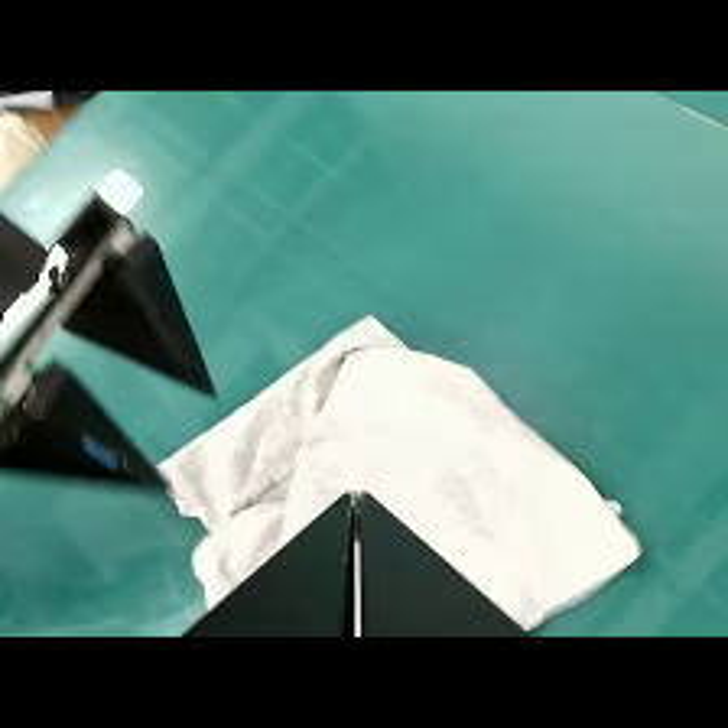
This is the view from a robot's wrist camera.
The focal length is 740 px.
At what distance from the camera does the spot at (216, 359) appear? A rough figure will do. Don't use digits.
Sixty-four centimetres

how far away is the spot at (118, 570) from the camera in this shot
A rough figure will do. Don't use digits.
Sixty-two centimetres

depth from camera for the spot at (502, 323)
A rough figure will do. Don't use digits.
Fifty-seven centimetres

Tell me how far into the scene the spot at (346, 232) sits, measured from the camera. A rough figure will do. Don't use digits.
Sixty-four centimetres

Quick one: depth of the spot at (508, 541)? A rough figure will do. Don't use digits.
Forty-nine centimetres

